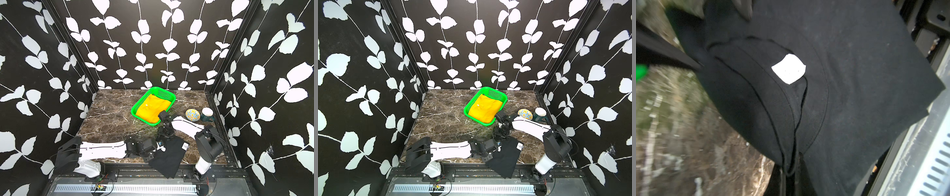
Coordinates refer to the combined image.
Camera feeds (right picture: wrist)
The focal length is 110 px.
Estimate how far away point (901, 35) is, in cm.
13.4
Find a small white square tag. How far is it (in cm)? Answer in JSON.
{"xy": [788, 68], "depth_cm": 13.6}
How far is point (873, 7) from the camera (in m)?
0.14
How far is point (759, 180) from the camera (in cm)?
15.5
